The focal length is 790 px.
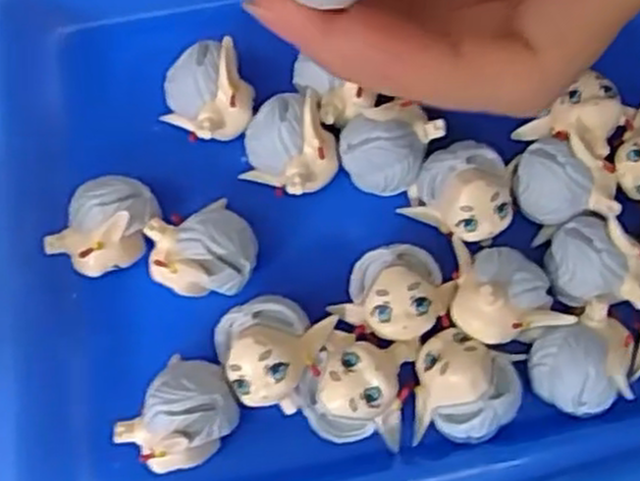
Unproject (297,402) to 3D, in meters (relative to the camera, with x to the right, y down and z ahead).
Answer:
(-0.005, 0.042, 0.211)

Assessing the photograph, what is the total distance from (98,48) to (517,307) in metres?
0.152

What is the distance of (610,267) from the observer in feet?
0.669

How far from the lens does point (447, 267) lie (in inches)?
8.54

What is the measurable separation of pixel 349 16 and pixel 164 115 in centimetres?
11.2

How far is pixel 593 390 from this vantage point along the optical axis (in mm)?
198

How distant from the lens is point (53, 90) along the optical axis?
247 mm

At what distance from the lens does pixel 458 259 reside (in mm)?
216

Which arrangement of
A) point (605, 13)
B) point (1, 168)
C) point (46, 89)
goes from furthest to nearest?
point (46, 89)
point (1, 168)
point (605, 13)

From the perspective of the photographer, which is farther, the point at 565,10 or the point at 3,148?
the point at 3,148

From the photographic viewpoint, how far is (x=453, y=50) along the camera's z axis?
14.2 cm

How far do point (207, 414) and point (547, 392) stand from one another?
0.087 metres

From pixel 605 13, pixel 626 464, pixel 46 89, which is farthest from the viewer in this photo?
pixel 46 89

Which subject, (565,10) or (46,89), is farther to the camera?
(46,89)

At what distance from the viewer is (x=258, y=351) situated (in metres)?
0.202

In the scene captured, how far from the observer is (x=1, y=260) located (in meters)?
0.214

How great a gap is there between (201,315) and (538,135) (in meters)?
0.109

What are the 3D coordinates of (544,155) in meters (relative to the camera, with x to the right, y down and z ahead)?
(0.063, -0.024, 0.213)

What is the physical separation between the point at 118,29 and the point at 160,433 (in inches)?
5.01

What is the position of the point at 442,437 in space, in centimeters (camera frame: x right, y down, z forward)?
(3.3, 5.2, 21.0)

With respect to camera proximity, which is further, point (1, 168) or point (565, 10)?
point (1, 168)

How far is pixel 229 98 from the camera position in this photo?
0.223 metres

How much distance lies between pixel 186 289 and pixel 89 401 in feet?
0.139
